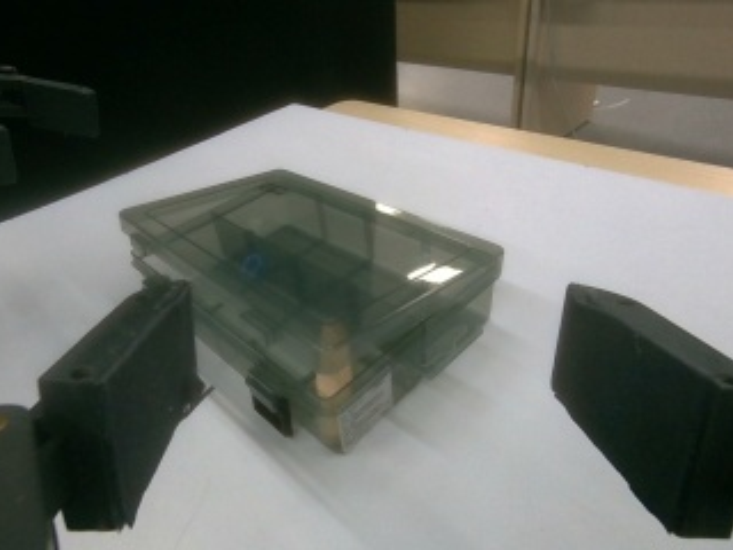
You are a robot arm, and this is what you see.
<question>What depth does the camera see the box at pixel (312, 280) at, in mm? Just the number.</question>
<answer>295</answer>
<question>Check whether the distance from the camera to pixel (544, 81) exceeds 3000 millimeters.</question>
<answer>no</answer>
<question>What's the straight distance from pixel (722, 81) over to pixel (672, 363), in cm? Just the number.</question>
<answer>163.9</answer>
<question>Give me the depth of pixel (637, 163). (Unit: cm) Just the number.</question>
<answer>48.2</answer>
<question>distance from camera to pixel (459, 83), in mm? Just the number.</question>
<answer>2573</answer>
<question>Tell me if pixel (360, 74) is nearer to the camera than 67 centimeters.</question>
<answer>no</answer>
